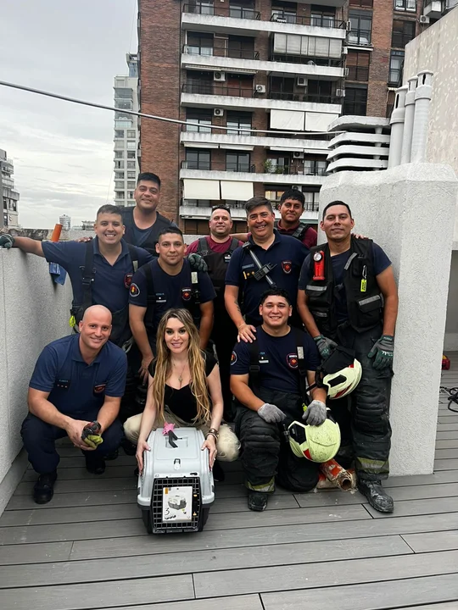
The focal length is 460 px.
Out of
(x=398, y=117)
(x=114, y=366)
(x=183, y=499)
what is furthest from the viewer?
(x=398, y=117)

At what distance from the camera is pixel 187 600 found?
2.12m

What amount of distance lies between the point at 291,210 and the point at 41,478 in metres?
2.86

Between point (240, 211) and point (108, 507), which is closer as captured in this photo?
point (108, 507)

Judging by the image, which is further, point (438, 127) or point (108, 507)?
point (438, 127)

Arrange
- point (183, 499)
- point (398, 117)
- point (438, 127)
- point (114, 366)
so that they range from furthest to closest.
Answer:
point (438, 127), point (398, 117), point (114, 366), point (183, 499)

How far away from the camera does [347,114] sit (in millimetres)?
32812

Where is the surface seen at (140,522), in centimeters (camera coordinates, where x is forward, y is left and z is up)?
(274, 53, -131)

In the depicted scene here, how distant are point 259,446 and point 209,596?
35.8 inches

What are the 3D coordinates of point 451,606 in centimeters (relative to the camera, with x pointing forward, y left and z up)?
(213, -104, -141)

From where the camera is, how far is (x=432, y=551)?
99.0 inches

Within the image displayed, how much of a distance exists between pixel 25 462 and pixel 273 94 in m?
32.4

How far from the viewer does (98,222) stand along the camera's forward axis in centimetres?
333

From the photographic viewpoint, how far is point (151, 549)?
2488mm

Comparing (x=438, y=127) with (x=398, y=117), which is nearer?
(x=398, y=117)

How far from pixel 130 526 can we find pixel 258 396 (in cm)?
113

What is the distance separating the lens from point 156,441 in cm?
277

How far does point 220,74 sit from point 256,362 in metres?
31.0

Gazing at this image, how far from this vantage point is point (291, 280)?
11.5 ft

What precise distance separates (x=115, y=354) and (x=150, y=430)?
1.80 ft

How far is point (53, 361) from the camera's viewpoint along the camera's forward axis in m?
2.89

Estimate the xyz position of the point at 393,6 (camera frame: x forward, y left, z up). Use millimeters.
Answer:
(33406, -12083, 21898)

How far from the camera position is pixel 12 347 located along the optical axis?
304 centimetres
